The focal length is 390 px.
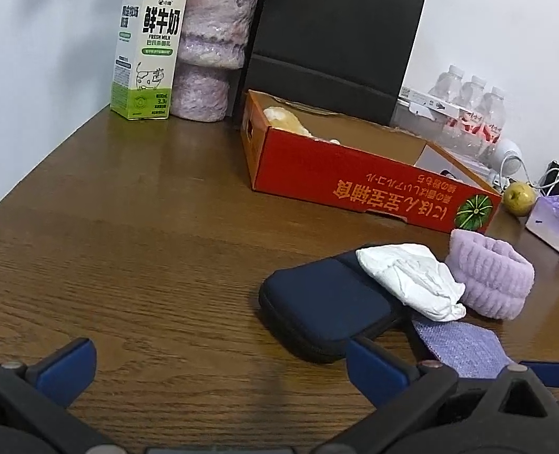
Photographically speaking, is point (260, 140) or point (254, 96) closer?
point (260, 140)

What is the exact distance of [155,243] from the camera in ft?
0.925

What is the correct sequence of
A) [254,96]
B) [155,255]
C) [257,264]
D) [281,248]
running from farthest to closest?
[254,96], [281,248], [257,264], [155,255]

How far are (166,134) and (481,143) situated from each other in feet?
2.079

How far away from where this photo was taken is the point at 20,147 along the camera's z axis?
68.2 centimetres

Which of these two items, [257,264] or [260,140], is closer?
[257,264]

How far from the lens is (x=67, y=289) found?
0.212 metres

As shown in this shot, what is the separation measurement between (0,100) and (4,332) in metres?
0.699

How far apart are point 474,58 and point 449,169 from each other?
0.331m

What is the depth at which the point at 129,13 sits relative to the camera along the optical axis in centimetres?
47.4

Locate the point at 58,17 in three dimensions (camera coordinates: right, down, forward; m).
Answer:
(-0.396, -0.404, 0.573)

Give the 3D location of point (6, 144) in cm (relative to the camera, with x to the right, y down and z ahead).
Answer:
(-56.9, -18.5, 67.3)

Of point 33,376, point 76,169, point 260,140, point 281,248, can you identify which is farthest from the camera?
point 260,140

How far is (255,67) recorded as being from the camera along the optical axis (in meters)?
0.577

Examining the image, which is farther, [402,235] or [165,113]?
[165,113]

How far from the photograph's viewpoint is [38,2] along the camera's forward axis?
54.9 cm

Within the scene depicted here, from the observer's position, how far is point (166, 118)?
578mm

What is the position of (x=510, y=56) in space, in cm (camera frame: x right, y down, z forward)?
(52.9, -37.7, 70.6)

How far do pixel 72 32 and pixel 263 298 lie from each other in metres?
0.657

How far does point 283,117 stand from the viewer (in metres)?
0.473

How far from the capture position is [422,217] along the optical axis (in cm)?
45.7

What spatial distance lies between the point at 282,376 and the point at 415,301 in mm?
101

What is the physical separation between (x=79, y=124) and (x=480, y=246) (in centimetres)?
71.1
